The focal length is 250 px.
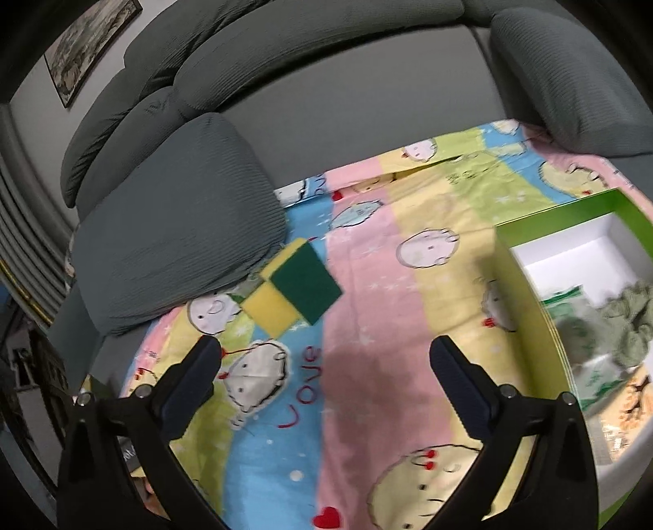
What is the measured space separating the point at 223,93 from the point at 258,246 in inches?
14.17

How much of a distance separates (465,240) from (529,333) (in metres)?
0.16

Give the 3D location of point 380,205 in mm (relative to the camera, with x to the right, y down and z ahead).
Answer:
(93, -109, 432)

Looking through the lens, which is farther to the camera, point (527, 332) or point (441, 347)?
point (527, 332)

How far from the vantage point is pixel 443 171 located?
15.94 inches

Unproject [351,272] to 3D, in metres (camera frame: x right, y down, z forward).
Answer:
(0.030, 0.008, 0.339)

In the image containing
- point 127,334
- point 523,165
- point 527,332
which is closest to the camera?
point 527,332

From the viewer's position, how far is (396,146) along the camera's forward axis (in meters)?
0.47

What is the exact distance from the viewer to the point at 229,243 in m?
0.40

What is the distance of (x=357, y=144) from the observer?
481 millimetres

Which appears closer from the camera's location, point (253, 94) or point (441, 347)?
point (441, 347)

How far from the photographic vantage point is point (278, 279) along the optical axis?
262mm

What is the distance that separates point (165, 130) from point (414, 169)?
1.924ft

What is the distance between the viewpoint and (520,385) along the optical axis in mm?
143

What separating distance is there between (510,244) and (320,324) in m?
0.23

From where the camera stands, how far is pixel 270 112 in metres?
0.46

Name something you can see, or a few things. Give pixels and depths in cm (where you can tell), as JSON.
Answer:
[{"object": "grey-green cloth", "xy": [629, 322]}, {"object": "green box", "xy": [527, 285], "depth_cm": 13.6}]

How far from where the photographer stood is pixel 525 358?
15.2cm
